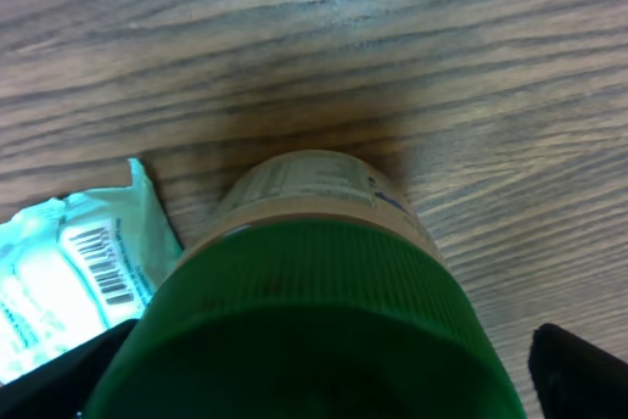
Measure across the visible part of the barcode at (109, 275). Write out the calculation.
True size ≈ 2.3 cm
Edges: (87, 231), (123, 303)
Size in pixels = sqrt((123 - 87)^2 + (303 - 231)^2) = 80 px
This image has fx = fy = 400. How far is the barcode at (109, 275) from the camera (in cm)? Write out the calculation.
Distance from the camera = focal length * true size / size in pixels = 400 * 2.3 / 80 = 11.5 cm
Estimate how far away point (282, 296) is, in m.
0.055
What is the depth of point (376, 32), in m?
0.115
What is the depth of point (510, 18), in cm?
11.6
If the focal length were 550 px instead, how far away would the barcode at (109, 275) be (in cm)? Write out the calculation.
Distance from the camera = focal length * true size / size in pixels = 550 * 2.3 / 80 = 15.8 cm
